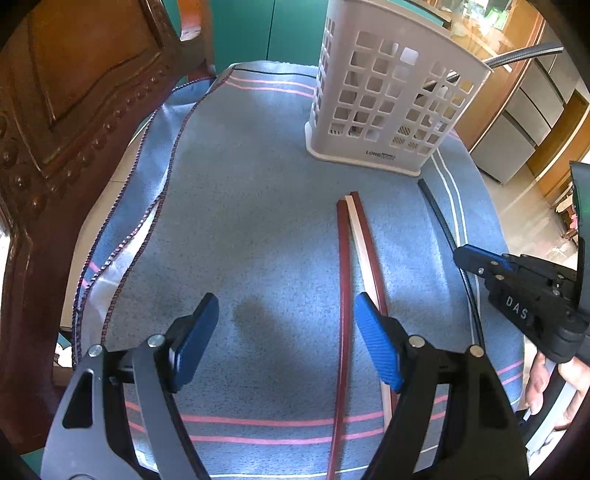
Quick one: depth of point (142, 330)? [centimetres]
10.0 centimetres.
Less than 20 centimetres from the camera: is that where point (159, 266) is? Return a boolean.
True
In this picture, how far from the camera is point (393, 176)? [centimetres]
19.4 centimetres.
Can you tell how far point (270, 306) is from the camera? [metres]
0.131 metres.
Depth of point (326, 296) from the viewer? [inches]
5.5 inches.
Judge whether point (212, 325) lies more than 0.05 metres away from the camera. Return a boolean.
True
